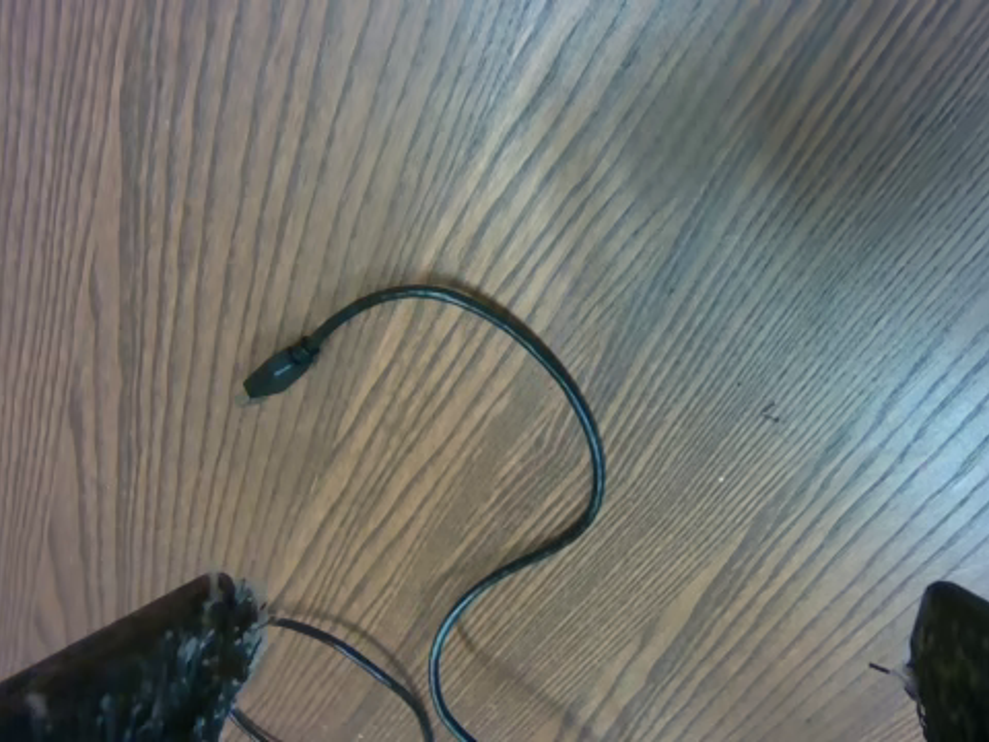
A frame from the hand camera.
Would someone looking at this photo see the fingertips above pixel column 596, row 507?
No
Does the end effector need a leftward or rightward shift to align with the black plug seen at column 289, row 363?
Left
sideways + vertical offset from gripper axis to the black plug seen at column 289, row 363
5.0 inches to the left, 1.6 inches down
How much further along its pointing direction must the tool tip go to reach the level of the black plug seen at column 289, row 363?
7.1 inches
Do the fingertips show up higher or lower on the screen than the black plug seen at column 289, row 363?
Lower
